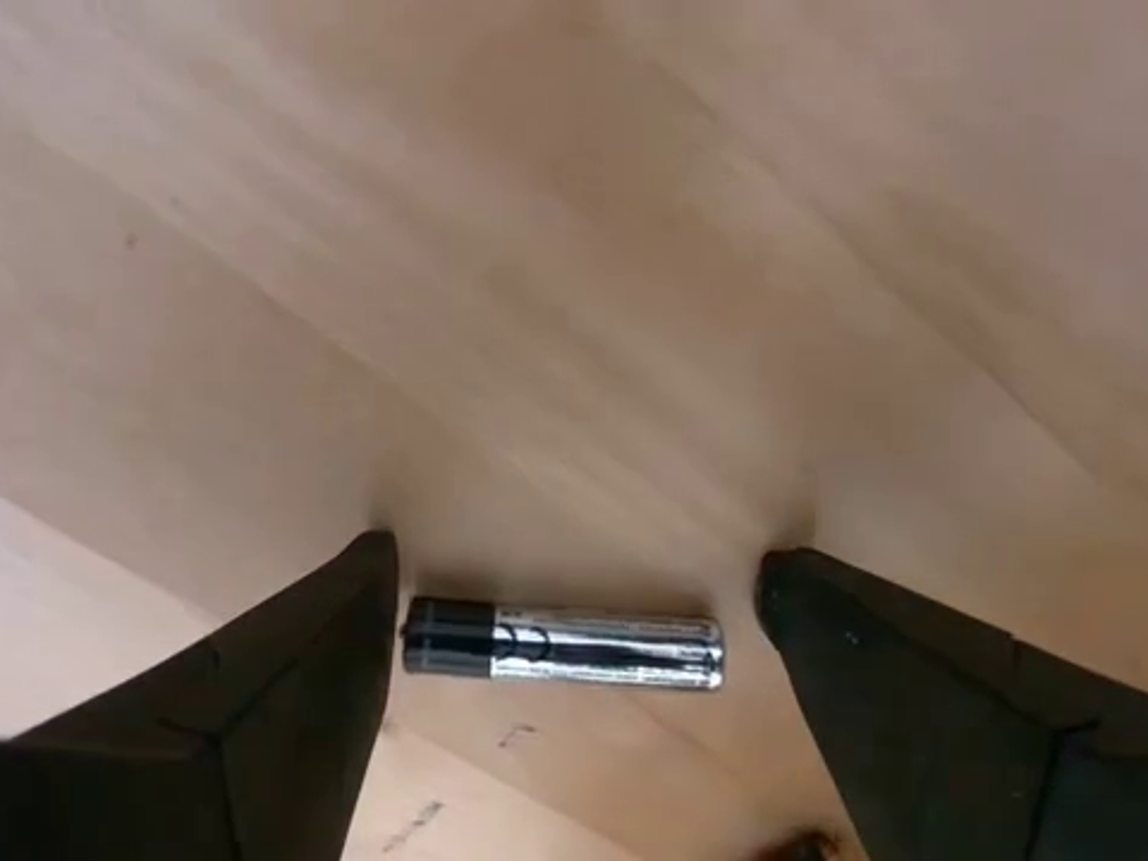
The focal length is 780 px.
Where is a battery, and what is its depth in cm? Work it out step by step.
Pixel: (565, 646)
Opposite edges: (402, 633), (722, 657)
Size in the image = √((722 − 402)² + (657 − 633)²) = 321 px
True size ≈ 4.2 cm
Distance = focal length × true size ÷ size in the image = 780 × 4.2 ÷ 321 = 10.2 cm
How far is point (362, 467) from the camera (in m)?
0.094
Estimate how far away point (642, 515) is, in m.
0.096
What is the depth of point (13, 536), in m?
0.099
